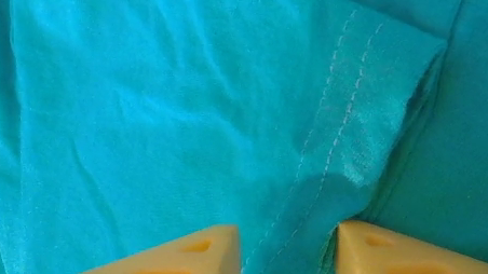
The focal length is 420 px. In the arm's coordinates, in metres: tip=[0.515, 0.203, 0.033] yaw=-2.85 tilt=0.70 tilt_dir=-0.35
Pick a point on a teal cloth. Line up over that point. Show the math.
Teal cloth: pixel (283, 32)
Where the gripper would land: (297, 235)
Error right in the image: about -0.002 m
Error up in the image: about 0.046 m
Image right, in the arm's axes = (cos(yaw), sin(yaw)) = (cos(-2.85), sin(-2.85)) = (-0.958, -0.287)
Image up, in the arm's axes = (-sin(yaw), cos(yaw)) = (0.287, -0.958)
Move = error right * image right + error up * image up = -0.002 * (-0.958, -0.287) + 0.046 * (0.287, -0.958) = (0.015, -0.043) m
New position = tip + move = (0.515, 0.203) + (0.015, -0.043) = (0.530, 0.160) m
Length of the move = sqrt(0.015^2 + (-0.043)^2) = 0.046 m
Lined up to begin with (within 0.02 m)? 0.046 >= 0.02, so no
